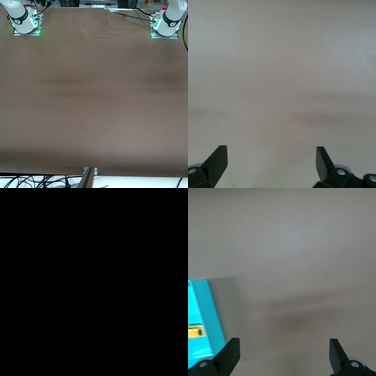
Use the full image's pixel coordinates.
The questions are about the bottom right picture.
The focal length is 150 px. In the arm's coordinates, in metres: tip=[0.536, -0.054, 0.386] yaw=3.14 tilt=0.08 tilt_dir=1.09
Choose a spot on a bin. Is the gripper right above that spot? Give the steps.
Bin: pixel (205, 309)
Going straight down, the gripper lands at: (296, 283)
Offset right in the picture ≈ -0.302 m
Offset up in the picture ≈ -0.071 m
Picture right, in the arm's axes = (cos(yaw), sin(yaw)) = (cos(3.14), sin(3.14)) = (-1.000, 0.002)
Picture up, in the arm's axes = (-sin(yaw), cos(yaw)) = (-0.002, -1.000)
Move = offset right × picture right + offset up × picture up = -0.302 × (-1.000, 0.002) + (-0.071) × (-0.002, -1.000) = (0.302, 0.070) m
Goal = tip + move = (0.536, -0.054) + (0.302, 0.070) = (0.838, 0.016) m
Length of the move = √(0.302² + 0.070²) = 0.310 m
Lined up (within 0.02 m)? 0.310 ≥ 0.02, so no
